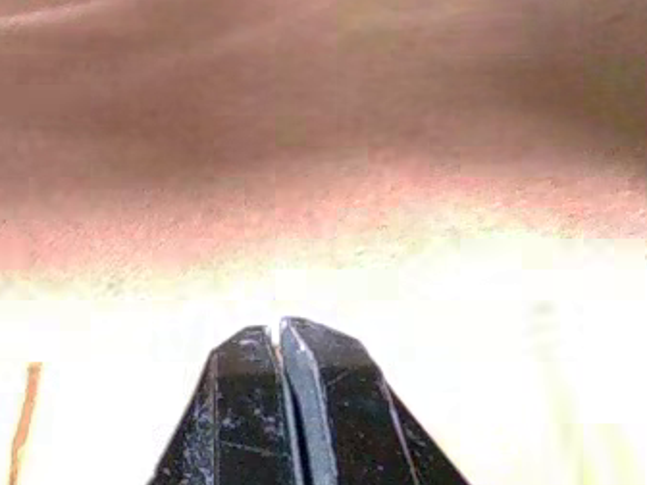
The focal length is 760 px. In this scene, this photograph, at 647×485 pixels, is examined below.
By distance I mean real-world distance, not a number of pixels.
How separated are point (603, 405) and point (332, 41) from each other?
0.392 feet

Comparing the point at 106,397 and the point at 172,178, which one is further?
the point at 172,178

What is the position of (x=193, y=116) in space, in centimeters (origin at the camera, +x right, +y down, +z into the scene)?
(-3.0, -2.9, 17.6)

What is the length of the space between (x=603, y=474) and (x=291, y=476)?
5.3 cm

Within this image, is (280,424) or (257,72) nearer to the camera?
(280,424)

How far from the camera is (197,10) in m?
0.212

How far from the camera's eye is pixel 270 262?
13.8cm

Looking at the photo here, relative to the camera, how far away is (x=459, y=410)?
4.42 inches

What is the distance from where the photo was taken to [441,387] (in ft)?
0.378

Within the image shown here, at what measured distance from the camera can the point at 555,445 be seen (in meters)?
0.106

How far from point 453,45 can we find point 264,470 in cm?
14.5

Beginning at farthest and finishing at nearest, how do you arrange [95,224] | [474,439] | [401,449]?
[95,224] > [474,439] > [401,449]

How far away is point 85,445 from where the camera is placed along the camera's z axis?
0.108m

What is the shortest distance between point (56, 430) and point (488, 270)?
7.5cm

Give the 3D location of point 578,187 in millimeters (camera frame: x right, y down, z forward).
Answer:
(46, -10, 147)

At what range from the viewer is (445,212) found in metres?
0.144

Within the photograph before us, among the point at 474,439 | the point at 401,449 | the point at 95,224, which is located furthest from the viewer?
the point at 95,224

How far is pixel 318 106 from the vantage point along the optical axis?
0.177m

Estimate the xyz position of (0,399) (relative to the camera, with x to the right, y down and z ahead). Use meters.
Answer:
(-0.051, 0.025, 0.114)

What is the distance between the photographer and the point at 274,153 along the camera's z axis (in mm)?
165

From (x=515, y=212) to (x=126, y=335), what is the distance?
7.3 centimetres

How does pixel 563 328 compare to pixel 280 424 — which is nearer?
pixel 280 424
